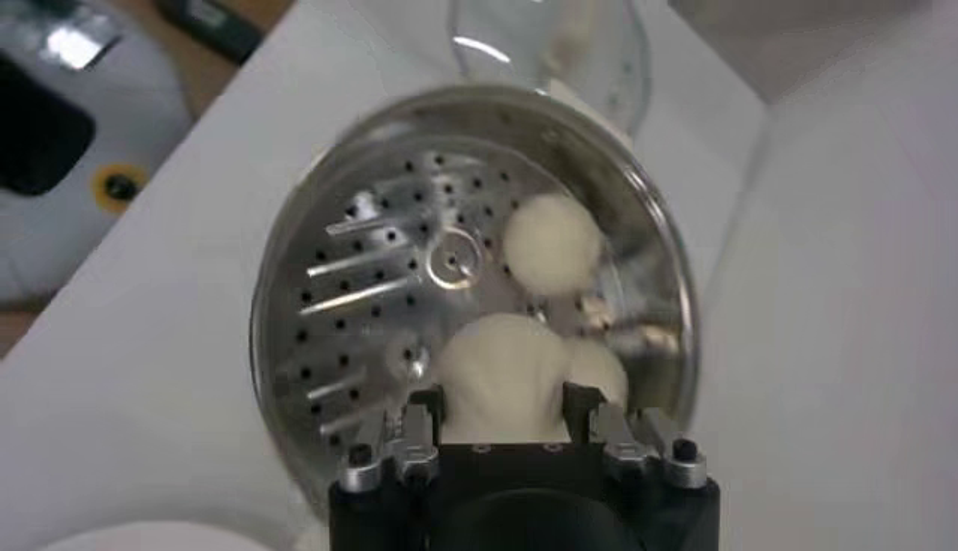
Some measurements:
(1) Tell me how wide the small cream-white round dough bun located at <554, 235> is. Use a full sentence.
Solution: Side to side, the width of the small cream-white round dough bun located at <554, 235> is about 7.0 cm.
